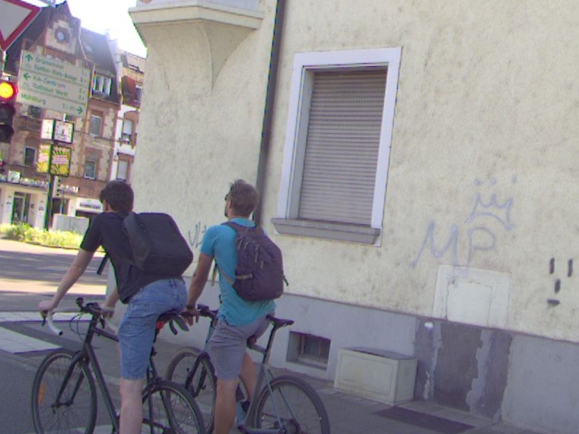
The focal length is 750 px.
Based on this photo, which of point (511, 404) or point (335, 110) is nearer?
point (511, 404)

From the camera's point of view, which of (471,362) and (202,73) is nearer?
(471,362)

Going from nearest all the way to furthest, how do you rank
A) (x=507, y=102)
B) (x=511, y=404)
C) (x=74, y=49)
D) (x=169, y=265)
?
1. (x=169, y=265)
2. (x=511, y=404)
3. (x=507, y=102)
4. (x=74, y=49)

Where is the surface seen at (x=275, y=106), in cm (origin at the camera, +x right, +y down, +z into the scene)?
(-13, -127, 930)

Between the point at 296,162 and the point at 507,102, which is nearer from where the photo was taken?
the point at 507,102

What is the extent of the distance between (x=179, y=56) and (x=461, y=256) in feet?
16.0

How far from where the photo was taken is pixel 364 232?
8.08 meters

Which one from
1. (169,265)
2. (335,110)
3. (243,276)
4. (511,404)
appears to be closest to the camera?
(169,265)

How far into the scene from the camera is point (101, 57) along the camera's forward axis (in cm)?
7282

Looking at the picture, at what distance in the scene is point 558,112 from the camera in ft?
22.5

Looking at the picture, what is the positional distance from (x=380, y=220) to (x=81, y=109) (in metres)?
5.72

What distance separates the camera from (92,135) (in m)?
69.3

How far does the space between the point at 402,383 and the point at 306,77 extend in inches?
148

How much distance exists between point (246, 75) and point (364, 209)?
7.88ft

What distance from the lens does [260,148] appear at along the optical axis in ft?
30.8

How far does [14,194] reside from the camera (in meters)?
63.8

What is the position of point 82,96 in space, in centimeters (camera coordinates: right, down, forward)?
(-296, -169, 1192)

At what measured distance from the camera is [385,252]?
8033 millimetres

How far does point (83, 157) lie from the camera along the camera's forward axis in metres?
68.7

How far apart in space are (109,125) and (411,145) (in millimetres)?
64962

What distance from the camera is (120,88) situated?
7141 cm

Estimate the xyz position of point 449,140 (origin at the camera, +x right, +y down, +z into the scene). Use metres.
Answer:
(1.65, -0.77, 7.64)

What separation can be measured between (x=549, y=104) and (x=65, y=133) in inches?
1250
